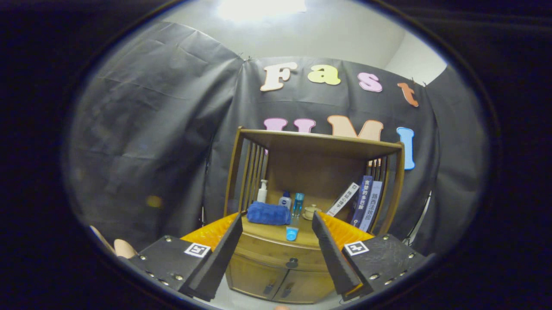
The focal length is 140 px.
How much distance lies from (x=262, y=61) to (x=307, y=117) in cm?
89.7

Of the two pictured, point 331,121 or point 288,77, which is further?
point 288,77

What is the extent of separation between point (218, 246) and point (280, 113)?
890mm

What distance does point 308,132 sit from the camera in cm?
79.4

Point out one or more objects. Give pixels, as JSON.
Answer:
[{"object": "cabinet", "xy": [276, 267]}]

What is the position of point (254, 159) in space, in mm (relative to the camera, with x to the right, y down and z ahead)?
(-111, -7, 618)

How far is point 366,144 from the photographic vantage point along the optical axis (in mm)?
368

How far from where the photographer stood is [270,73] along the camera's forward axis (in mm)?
964

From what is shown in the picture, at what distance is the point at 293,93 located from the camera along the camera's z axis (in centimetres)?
87.1

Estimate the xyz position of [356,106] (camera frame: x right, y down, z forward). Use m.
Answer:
(0.497, -0.407, 0.754)

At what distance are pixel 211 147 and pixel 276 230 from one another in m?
0.687

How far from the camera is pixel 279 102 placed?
88.0 centimetres

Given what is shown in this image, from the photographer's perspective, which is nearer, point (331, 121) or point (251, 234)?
point (251, 234)

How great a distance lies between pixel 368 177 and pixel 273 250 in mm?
428

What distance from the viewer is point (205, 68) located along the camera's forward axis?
70.3cm

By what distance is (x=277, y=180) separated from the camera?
2.476 ft

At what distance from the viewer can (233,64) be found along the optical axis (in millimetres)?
943

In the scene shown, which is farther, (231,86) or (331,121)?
(231,86)
